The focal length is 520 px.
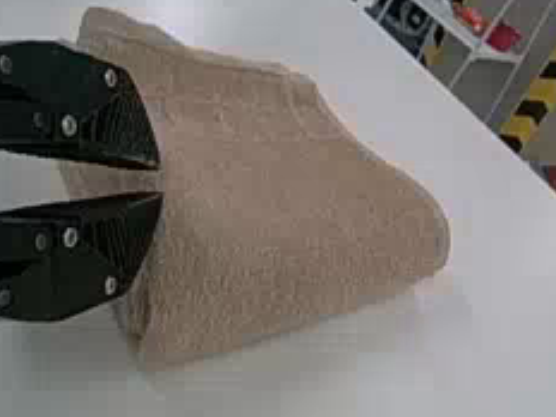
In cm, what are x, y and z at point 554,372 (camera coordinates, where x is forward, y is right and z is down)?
(28.9, 16.0, 9.5)

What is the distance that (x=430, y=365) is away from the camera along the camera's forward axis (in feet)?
0.875

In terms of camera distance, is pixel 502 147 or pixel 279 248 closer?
pixel 279 248

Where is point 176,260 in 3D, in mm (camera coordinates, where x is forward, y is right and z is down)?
(212, -39, 20)

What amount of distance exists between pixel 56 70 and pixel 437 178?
0.323 m

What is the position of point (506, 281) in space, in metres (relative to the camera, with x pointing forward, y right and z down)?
(0.337, 0.154, 0.049)

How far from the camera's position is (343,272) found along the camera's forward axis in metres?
0.253

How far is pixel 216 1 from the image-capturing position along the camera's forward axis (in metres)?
0.526

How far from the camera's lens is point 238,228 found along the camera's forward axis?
23.5 cm

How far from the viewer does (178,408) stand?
0.702ft

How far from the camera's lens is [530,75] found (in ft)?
6.717

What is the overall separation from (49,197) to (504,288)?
0.275 metres

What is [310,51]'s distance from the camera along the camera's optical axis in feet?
1.679

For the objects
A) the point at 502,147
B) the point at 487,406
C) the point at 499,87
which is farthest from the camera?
the point at 499,87

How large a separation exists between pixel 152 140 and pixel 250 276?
0.233ft

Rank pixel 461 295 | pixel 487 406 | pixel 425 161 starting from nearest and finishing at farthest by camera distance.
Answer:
pixel 487 406
pixel 461 295
pixel 425 161

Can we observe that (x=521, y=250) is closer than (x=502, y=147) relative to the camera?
Yes

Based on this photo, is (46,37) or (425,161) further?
(425,161)

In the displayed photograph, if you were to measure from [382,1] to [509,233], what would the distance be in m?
2.771

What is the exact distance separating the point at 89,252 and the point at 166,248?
0.169ft

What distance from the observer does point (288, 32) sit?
52.8cm

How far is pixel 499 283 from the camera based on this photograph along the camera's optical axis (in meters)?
0.334

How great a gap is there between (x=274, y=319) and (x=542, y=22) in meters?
2.121
